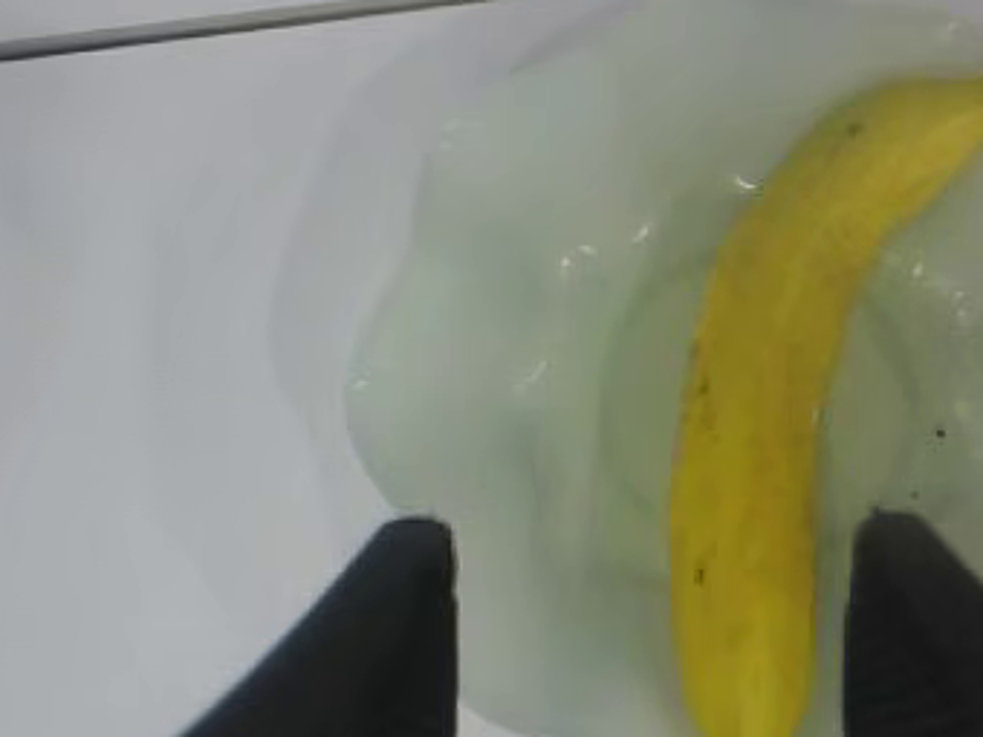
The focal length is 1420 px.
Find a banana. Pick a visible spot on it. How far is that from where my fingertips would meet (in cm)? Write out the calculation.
Where the fingertips would meet: at (654, 621), depth ≈ 12.0 cm
Banana: at (793, 261), depth ≈ 38.0 cm
Forward = object depth - fingertip depth = 38.0 - 12.0 = 26.0 cm
Right of the fingertips ≈ 4.2 cm
Down from the fingertips ≈ -2.8 cm
Total distance = √(forward² + right² + down²) = √(26.0² + 4.2² + (-2.8)²) = 26.5 cm
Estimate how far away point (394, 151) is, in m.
0.43
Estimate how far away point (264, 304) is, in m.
0.42
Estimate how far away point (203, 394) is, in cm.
40.9
